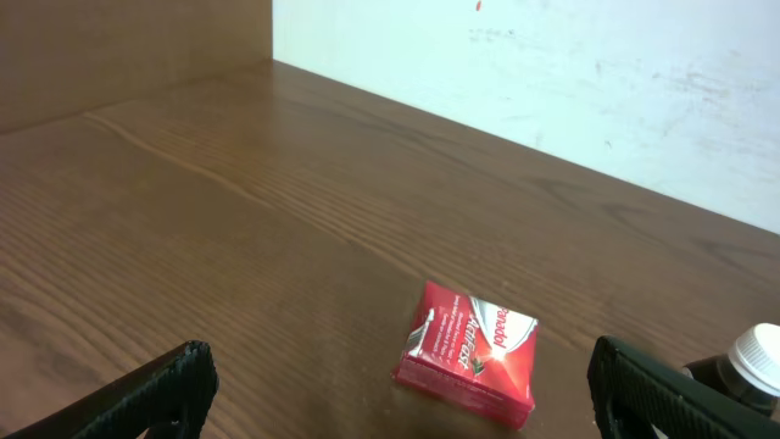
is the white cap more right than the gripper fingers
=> yes
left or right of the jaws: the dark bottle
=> right
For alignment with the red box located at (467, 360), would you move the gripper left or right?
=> right
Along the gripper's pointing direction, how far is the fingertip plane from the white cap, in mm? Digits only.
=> 72
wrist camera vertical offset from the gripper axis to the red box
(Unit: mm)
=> 114 down
